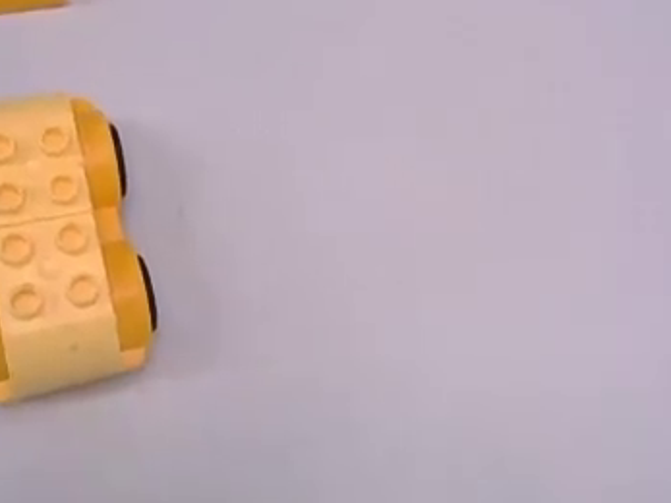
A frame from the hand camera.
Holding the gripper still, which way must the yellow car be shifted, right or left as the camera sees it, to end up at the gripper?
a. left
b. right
b
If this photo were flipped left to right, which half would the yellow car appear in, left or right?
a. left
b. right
b
